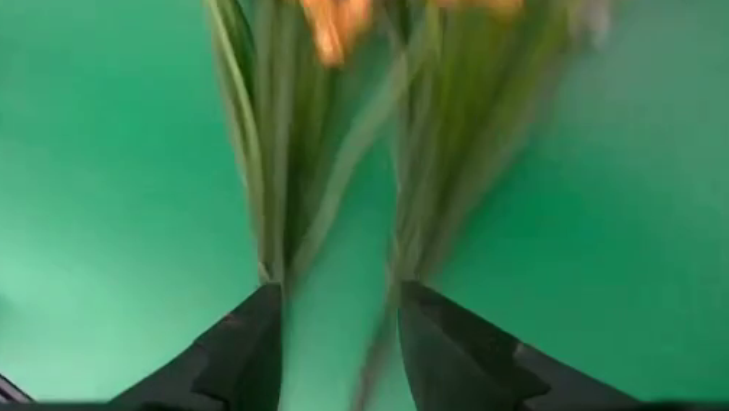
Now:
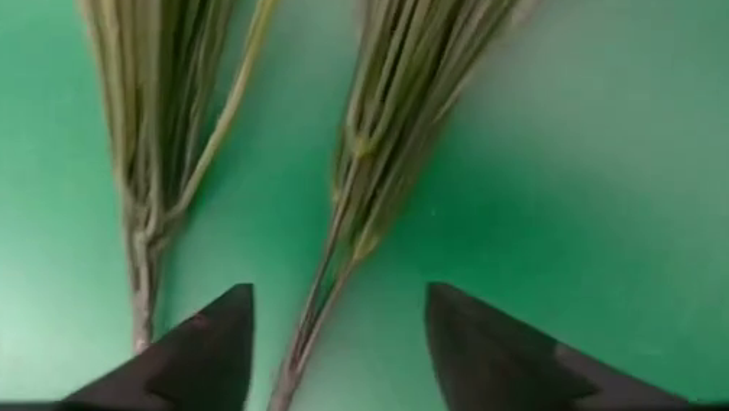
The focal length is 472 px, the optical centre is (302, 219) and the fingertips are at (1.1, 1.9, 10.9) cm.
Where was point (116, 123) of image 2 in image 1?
[257, 221]
